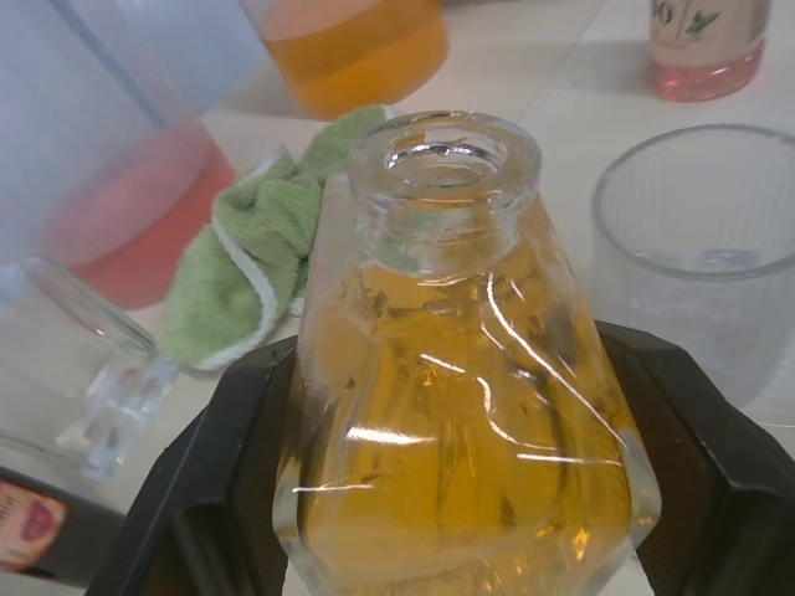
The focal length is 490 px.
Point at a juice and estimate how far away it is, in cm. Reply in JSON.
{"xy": [345, 55], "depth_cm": 38.3}
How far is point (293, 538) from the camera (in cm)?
6.5
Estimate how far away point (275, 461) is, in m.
0.07
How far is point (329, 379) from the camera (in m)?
0.07
